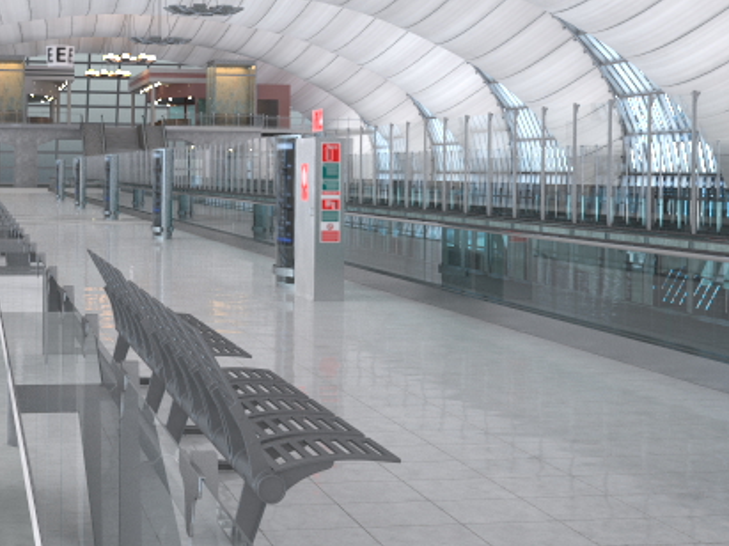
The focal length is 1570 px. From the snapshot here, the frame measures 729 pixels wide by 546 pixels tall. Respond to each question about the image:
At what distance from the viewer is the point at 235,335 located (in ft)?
44.8

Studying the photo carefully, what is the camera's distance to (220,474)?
7480mm

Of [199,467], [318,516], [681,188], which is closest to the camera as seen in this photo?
[199,467]

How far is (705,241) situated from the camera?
1382 centimetres

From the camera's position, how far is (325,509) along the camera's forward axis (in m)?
6.75

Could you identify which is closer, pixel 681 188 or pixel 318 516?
pixel 318 516

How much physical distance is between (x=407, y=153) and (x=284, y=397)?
17.4 metres

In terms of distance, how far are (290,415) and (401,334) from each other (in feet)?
25.6

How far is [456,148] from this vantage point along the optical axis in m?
21.6

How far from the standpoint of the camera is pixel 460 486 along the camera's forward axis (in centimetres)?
731

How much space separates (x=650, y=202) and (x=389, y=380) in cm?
549

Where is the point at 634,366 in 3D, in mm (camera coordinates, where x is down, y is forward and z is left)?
(686, 11978, -2005)

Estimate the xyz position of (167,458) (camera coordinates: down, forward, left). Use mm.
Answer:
(264, 2254, 282)

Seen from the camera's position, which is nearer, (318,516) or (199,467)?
(199,467)

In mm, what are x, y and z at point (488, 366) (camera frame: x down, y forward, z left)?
(684, 11828, -914)

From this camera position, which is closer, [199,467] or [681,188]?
[199,467]

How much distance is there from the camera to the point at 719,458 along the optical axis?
8170 millimetres

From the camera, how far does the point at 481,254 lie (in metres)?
15.8

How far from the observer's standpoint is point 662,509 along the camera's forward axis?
6.90 metres

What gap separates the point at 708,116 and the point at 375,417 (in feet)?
20.7

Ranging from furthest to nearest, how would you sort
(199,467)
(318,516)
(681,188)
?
1. (681,188)
2. (318,516)
3. (199,467)

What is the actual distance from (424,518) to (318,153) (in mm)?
11032

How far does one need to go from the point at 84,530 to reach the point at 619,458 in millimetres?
4687
